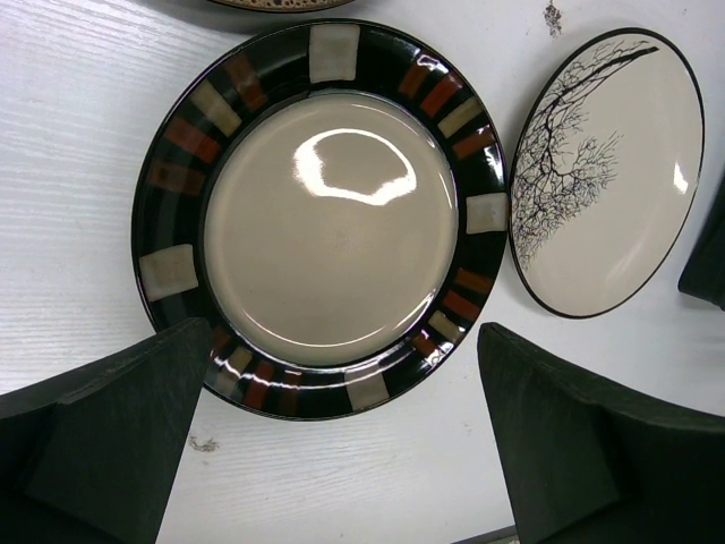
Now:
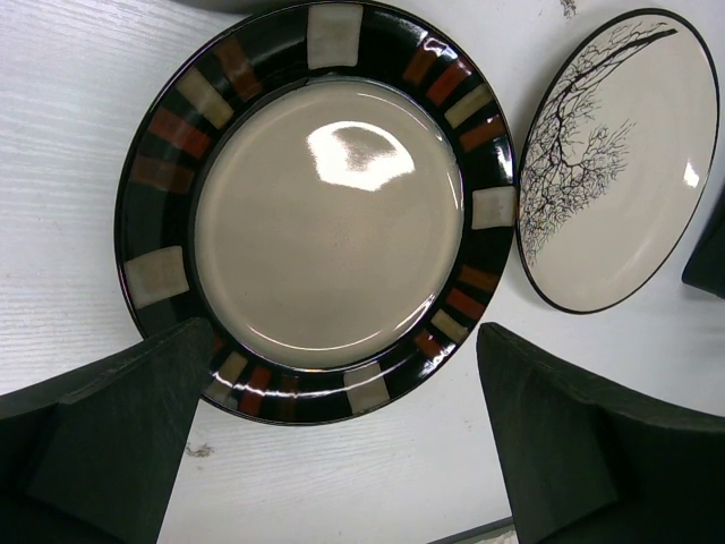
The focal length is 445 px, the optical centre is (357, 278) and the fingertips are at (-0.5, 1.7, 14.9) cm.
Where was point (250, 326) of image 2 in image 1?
[255, 321]
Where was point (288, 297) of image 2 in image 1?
[291, 295]
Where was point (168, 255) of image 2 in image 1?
[179, 252]
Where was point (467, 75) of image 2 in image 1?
[458, 88]
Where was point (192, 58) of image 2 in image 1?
[204, 72]
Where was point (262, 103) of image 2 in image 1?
[268, 113]
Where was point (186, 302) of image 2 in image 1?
[195, 297]
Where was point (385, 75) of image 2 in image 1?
[381, 88]
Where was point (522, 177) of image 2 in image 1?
[514, 184]
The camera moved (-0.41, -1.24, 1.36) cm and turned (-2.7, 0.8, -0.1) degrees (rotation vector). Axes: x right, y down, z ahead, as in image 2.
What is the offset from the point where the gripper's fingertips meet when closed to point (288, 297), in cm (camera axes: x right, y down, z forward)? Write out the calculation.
Match in image 1: (291, 295)
Lens distortion: small
Without the rotation = (291, 295) rotated by (2.7, -0.8, 0.1) degrees = (285, 274)
Parallax in y = 274 - 297 = -23 px
Pixels from centre = 274 - 278 = -4 px
Depth = (focal length * move down - pixels from centre * move ahead) / parallax = (445 * (-1.24) - (-4) * 1.36) / (-23) = (-551.8 - (-5.44)) / (-23) = -546.36 / (-23) = 23.8 cm
Right of the camera = (x - centre x) * depth / focal length = (288 - 357) * 23.8 / 445 = -3.7 cm
Down from the camera = (y - centre y) * depth / focal length = (297 - 278) * 23.8 / 445 = 1.0 cm
Offset = (right, down, depth) - fingertips = (-3.7, 1.0, 23.8) - (-0.5, 1.7, 14.9) = (-3.2, -0.7, 8.9) cm
Would closing now pinch that exact spot? no
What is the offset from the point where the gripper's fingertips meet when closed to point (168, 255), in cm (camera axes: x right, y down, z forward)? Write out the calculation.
Match in image 1: (179, 252)
Lens distortion: small
Without the rotation = (179, 252) rotated by (2.7, -0.8, 0.1) degrees = (171, 230)
Parallax in y = 230 - 255 = -25 px
Pixels from centre = 230 - 278 = -48 px
Depth = (focal length * move down - pixels from centre * move ahead) / parallax = (445 * (-1.24) - (-48) * 1.36) / (-25) = (-551.8 - (-65.28)) / (-25) = -486.52 / (-25) = 19.5 cm
Right of the camera = (x - centre x) * depth / focal length = (168 - 357) * 19.5 / 445 = -8.3 cm
Down from the camera = (y - centre y) * depth / focal length = (255 - 278) * 19.5 / 445 = -1.0 cm
Offset = (right, down, depth) - fingertips = (-8.3, -1.0, 19.5) - (-0.5, 1.7, 14.9) = (-7.8, -2.7, 4.6) cm
Would closing now pinch that exact spot? no
